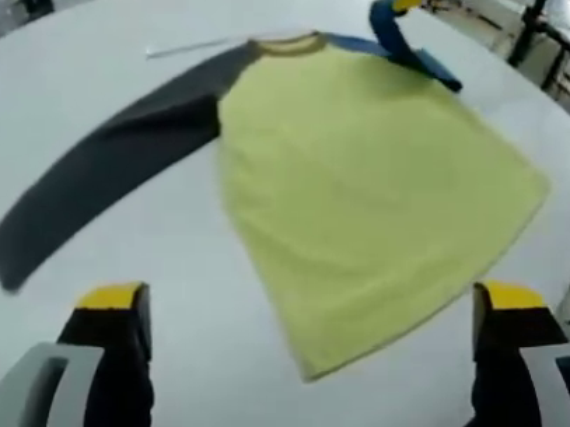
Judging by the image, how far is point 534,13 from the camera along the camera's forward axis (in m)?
0.47

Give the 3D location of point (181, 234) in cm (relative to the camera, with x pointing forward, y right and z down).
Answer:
(22.9, -8.3, 1.9)

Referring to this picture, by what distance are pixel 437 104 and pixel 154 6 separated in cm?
65.5

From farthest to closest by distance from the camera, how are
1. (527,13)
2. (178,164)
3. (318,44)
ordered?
1. (527,13)
2. (318,44)
3. (178,164)

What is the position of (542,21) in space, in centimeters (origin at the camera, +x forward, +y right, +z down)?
(40.1, 63.2, -43.6)

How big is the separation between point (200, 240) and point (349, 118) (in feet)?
0.68

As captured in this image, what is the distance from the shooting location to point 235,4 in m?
0.53

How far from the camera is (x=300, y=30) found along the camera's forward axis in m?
0.46

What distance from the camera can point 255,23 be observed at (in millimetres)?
468

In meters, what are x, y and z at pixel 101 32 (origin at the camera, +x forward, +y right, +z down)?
(0.452, -0.400, -0.352)

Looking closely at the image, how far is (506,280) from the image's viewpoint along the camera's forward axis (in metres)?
0.21

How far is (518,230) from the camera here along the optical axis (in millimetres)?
239

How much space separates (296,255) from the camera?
0.734ft

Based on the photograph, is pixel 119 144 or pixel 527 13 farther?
pixel 527 13

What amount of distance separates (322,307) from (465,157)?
23.8 centimetres

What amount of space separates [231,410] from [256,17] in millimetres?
602

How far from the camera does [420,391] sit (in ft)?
0.55

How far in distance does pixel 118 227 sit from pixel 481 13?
16.077 feet

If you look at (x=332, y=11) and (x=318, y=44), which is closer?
(x=318, y=44)

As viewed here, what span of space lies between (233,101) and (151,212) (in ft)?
0.51

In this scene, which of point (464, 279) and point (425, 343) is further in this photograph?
point (464, 279)

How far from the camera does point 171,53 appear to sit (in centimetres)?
39.2

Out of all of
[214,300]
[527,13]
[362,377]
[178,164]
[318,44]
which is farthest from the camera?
[527,13]
